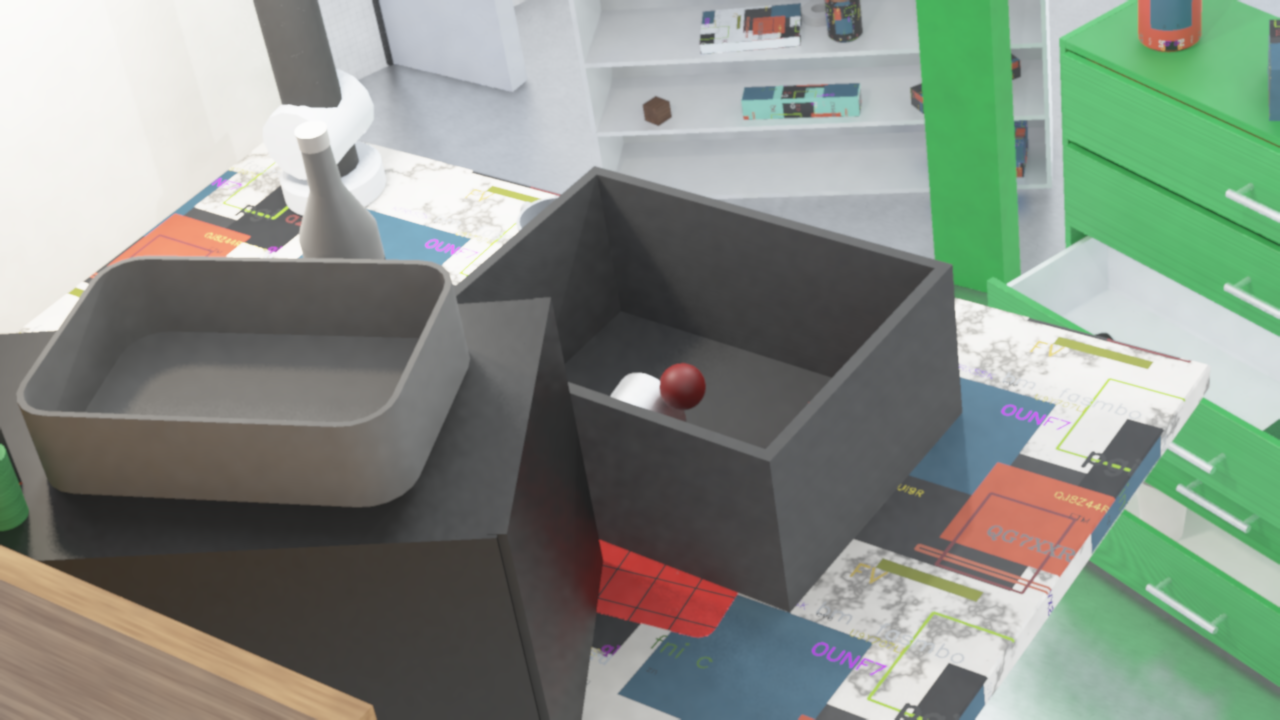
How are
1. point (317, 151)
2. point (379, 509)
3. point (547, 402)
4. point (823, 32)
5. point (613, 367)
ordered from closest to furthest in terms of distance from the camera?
point (379, 509)
point (547, 402)
point (317, 151)
point (613, 367)
point (823, 32)

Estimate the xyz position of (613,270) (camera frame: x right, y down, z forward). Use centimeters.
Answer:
(-2.7, -9.0, 229.6)

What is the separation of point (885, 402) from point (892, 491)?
0.102 m

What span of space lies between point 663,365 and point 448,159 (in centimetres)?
224.3

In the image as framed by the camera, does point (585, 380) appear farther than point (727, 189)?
No

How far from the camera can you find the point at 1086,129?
120.64 inches

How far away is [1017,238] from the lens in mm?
3797

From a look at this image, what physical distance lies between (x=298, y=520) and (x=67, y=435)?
0.617ft

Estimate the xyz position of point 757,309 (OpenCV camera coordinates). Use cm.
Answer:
(11.3, -4.9, 220.1)

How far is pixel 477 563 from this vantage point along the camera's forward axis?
5.417 ft

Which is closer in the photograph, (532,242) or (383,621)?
(383,621)

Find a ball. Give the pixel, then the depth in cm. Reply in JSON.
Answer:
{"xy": [682, 387], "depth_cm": 206.3}

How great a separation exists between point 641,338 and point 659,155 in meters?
2.055

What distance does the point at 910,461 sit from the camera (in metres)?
2.066

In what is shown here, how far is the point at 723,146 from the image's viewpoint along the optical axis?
14.115ft

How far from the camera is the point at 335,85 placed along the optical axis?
2498 millimetres

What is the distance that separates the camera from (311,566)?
65.61 inches

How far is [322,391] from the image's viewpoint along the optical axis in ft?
5.896
